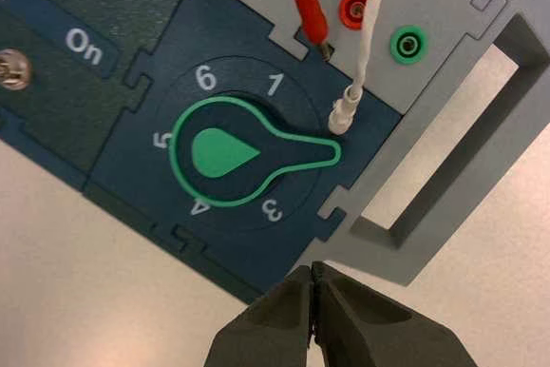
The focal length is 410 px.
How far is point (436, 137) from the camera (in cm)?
24.4
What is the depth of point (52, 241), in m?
0.293
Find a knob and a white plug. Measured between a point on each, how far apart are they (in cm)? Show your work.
Knob: pixel (231, 153), depth ~ 15.1 cm
White plug: pixel (344, 111), depth ~ 14.4 cm
Difference in the image plane ~ 4.3 cm
Depth difference = 15.1 - 14.4 = 0.7 cm
Distance = sqrt(difference in the image plane**2 + depth difference**2) = sqrt(4.3**2 + 0.7**2) = 4.4 cm
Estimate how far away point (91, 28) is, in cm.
16.5
